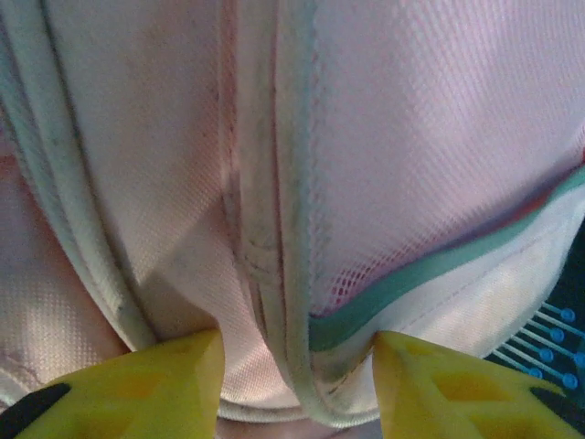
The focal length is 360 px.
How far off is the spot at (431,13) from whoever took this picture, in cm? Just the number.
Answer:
6.1
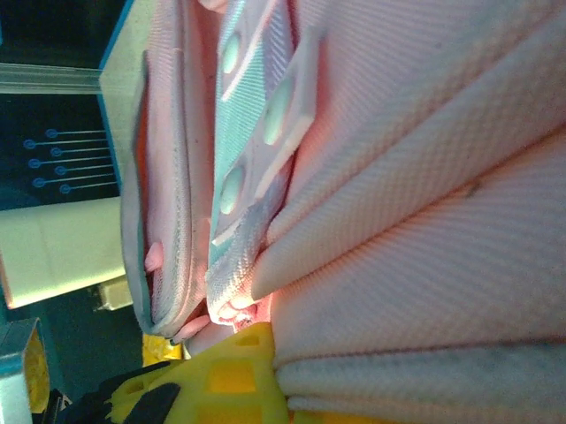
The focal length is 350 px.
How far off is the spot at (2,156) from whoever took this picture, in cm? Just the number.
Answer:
61.7
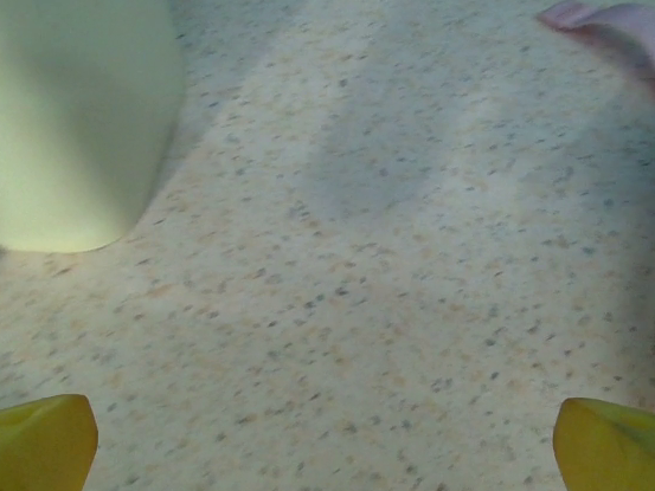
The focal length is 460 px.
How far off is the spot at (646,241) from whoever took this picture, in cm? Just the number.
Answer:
17.5
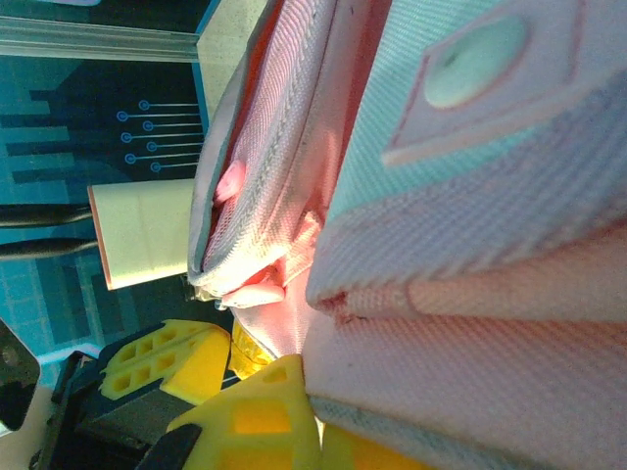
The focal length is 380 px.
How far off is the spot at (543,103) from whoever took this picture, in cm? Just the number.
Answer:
5.0
